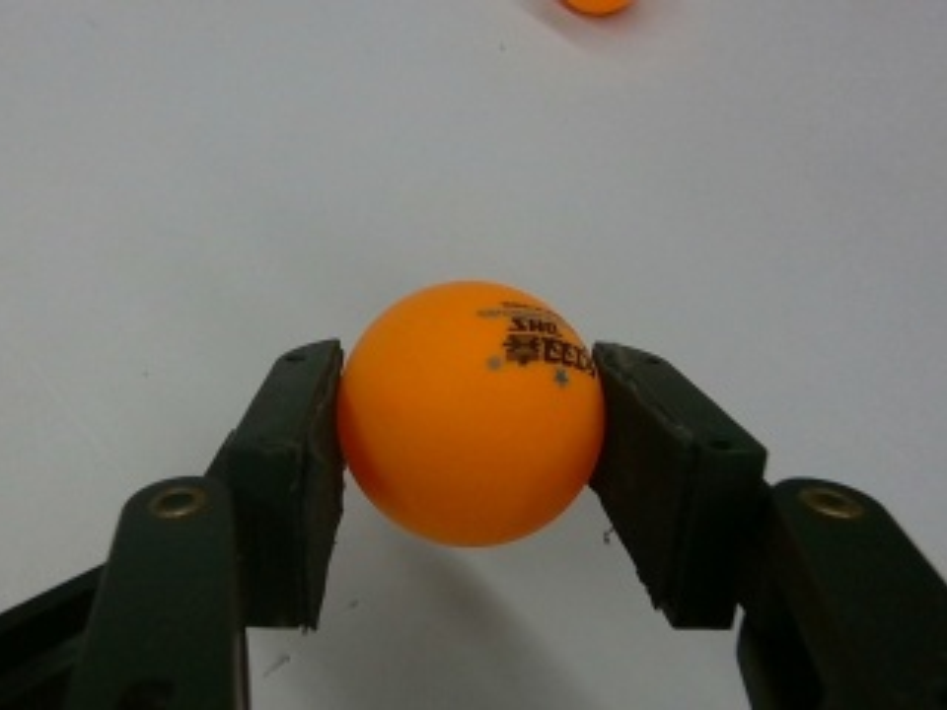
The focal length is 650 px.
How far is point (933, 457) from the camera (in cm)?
16.7
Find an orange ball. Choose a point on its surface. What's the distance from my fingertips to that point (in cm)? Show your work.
Where the fingertips would meet: at (464, 391), depth: about 11.2 cm
Orange ball: at (469, 397), depth: about 7.6 cm
Ahead = object depth - fingertip depth = 7.6 - 11.2 = -3.6 cm
Right of the fingertips: about -0.2 cm
Down from the fingertips: about -0.1 cm
Distance = sqrt(ahead^2 + right^2 + down^2) = sqrt((-3.6)^2 + (-0.2)^2 + (-0.1)^2) = 3.6 cm
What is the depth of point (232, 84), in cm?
20.3
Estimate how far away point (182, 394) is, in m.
0.155
